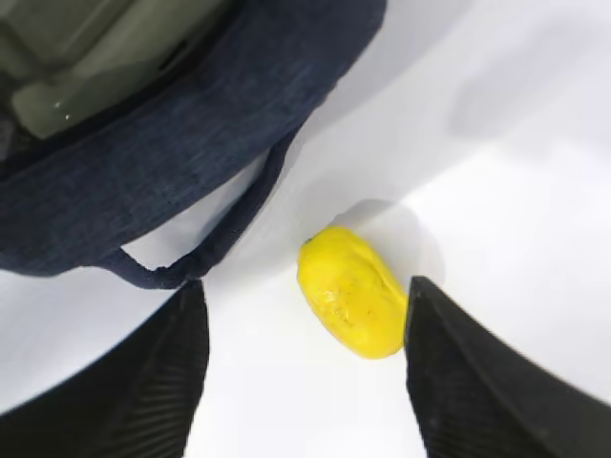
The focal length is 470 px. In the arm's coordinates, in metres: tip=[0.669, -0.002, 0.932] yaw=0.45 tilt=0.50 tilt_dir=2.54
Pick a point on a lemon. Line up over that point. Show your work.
Lemon: at (353, 293)
Spot straight below the gripper: (358, 262)
Error right in the picture ≈ -0.003 m
Error up in the picture ≈ -0.015 m
Picture right, in the arm's axes = (cos(yaw), sin(yaw)) = (cos(0.45), sin(0.45)) = (0.900, 0.435)
Picture up, in the arm's axes = (-sin(yaw), cos(yaw)) = (-0.435, 0.900)
Move = error right × picture right + error up × picture up = -0.003 × (0.900, 0.435) + (-0.015) × (-0.435, 0.900) = (0.004, -0.015) m
Goal = tip + move = (0.669, -0.002) + (0.004, -0.015) = (0.673, -0.017) m
Distance to move = √(0.004² + (-0.015)²) = 0.016 m
Lined up to begin with (within 0.02 m)? 0.016 < 0.02, so yes
